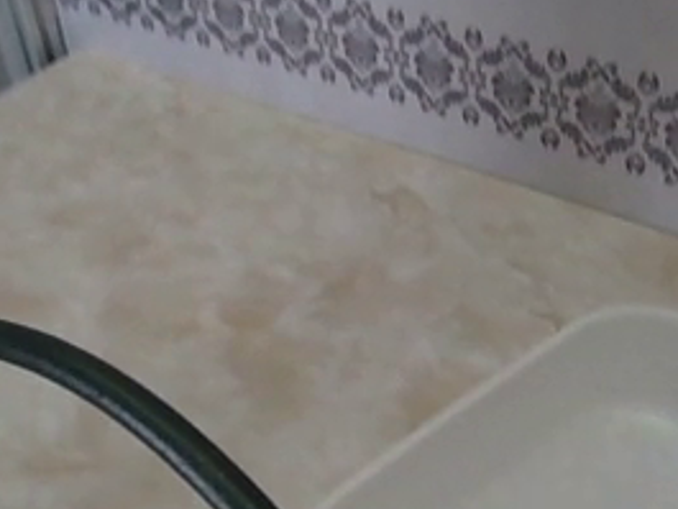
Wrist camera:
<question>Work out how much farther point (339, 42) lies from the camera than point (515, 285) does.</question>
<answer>About 115 mm</answer>
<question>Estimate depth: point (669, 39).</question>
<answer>About 577 mm</answer>
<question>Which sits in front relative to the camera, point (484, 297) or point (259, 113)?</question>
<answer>Point (484, 297)</answer>
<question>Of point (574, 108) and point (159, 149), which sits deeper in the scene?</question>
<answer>Point (159, 149)</answer>
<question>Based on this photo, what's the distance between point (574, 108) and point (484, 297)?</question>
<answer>About 138 mm</answer>
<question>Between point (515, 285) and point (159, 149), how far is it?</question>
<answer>About 299 mm</answer>
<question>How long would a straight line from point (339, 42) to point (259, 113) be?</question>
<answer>About 100 mm</answer>
